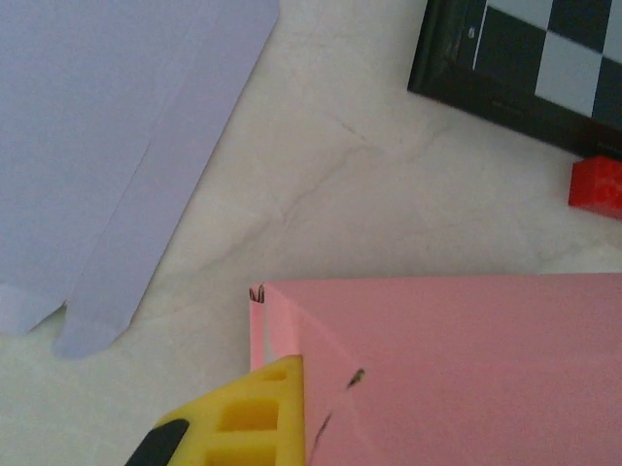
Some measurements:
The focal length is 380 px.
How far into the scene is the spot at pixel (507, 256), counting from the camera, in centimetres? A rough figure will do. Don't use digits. twenty-five centimetres
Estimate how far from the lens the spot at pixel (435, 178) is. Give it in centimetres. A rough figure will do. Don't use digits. twenty-four centimetres
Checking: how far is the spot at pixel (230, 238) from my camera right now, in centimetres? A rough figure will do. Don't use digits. twenty-one centimetres
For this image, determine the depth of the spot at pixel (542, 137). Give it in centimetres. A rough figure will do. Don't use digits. twenty-five centimetres
